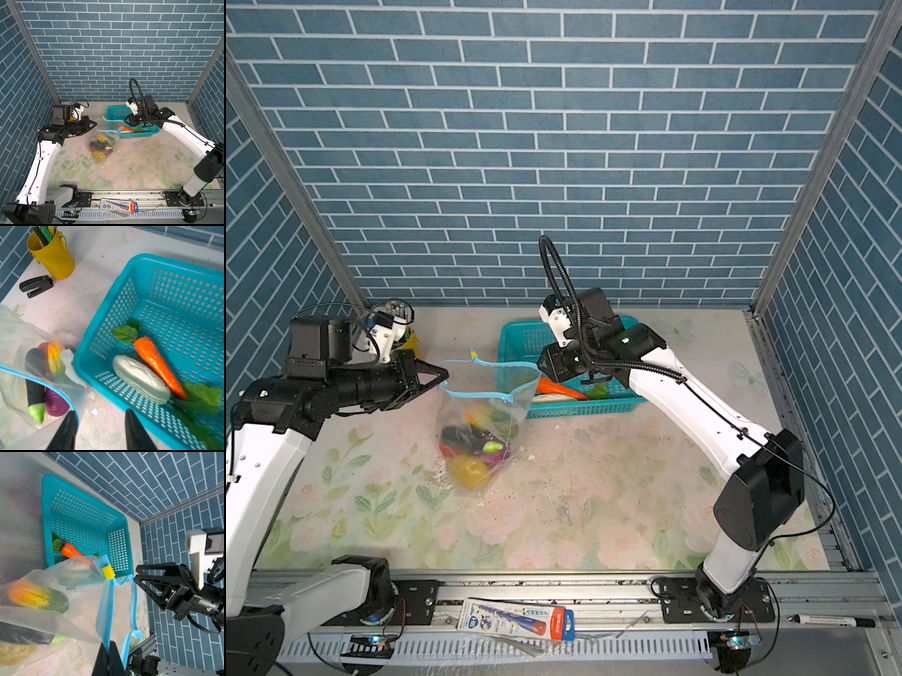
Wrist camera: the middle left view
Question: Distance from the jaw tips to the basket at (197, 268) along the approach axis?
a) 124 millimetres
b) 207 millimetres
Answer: b

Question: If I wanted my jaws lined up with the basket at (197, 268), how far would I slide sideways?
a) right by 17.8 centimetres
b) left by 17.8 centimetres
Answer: a

